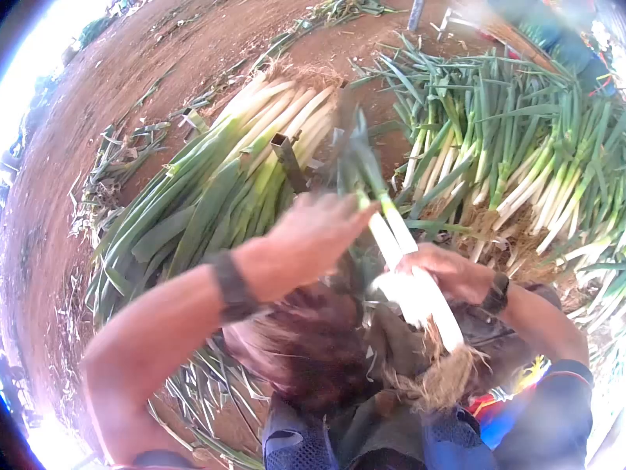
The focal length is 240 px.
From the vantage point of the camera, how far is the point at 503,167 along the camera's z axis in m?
0.56

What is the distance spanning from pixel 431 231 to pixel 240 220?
23.24 inches

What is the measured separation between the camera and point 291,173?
0.55 metres

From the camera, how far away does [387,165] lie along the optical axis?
863mm

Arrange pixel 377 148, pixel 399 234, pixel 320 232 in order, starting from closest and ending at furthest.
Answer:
pixel 320 232 < pixel 399 234 < pixel 377 148

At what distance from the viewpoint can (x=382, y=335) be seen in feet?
1.50

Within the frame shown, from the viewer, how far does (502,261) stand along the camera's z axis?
609 millimetres

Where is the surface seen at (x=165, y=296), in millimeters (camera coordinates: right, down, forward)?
(-123, 49, 168)

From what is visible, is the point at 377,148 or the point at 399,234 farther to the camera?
the point at 377,148

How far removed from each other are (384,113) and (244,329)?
3.084ft

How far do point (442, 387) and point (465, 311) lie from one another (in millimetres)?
133

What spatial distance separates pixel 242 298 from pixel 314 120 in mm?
488

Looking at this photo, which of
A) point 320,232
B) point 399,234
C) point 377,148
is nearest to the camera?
point 320,232

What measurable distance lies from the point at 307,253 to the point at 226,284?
0.09 meters

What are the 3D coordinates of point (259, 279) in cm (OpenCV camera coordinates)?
(-4.7, 3.9, 20.6)

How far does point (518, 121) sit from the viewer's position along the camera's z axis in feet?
1.70

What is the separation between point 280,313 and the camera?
338 mm

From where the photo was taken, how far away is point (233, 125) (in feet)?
1.65

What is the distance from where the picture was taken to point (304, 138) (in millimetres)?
546

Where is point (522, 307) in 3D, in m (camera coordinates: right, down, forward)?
(0.291, 0.103, 0.231)

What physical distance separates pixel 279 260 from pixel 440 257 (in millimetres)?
213
